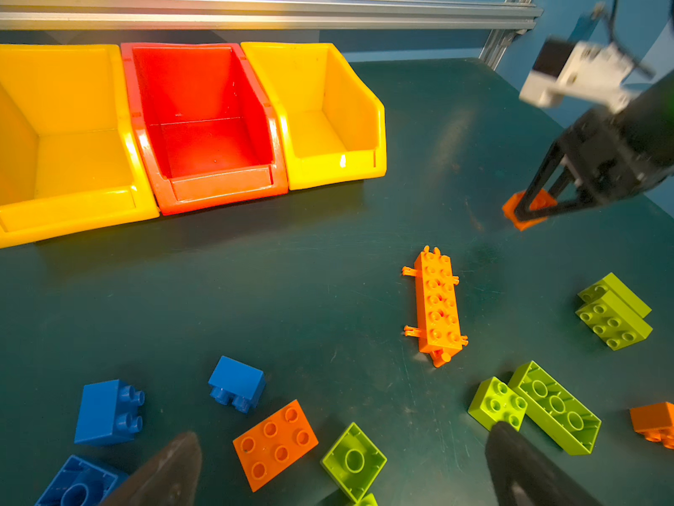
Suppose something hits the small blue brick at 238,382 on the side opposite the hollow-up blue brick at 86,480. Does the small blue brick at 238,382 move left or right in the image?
left
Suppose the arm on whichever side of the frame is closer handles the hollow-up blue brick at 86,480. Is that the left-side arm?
yes
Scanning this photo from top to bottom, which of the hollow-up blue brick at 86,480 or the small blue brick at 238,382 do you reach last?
the hollow-up blue brick
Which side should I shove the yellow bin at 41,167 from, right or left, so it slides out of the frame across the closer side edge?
right
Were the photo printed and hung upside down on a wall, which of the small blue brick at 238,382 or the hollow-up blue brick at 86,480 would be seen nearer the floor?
the small blue brick
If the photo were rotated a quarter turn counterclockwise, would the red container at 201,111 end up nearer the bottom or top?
bottom
